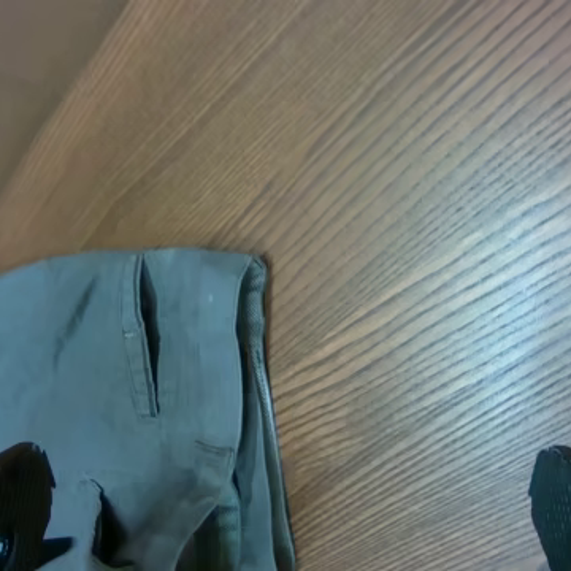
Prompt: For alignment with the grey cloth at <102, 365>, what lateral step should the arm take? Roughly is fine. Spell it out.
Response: Left by seventeen centimetres.

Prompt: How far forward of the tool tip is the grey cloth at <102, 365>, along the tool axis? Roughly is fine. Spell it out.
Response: Thirty-two centimetres.

